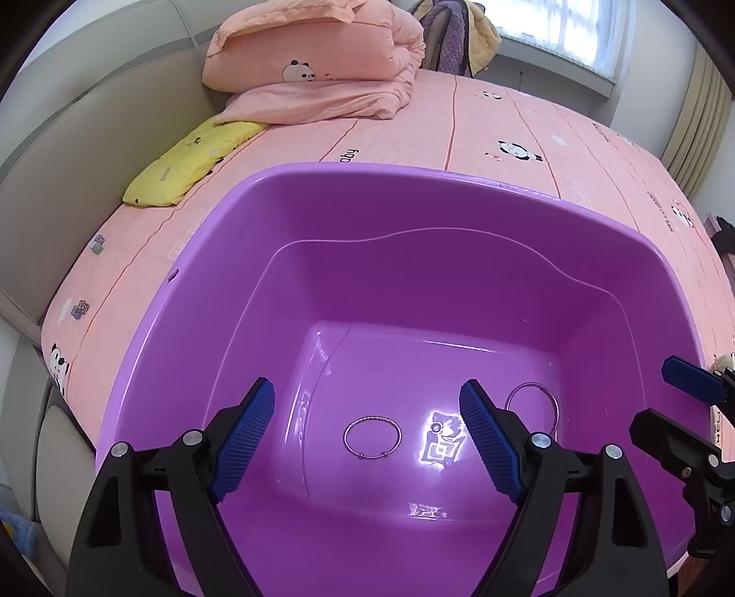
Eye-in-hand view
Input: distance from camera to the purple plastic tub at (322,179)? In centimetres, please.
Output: 18.3cm
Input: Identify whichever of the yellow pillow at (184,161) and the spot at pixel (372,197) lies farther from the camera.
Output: The yellow pillow at (184,161)
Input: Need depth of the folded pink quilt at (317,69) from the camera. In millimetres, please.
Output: 546mm
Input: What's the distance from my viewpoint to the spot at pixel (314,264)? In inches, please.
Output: 9.7in
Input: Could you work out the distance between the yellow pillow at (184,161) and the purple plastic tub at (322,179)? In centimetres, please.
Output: 59.5cm
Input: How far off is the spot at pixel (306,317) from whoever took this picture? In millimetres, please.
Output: 292mm
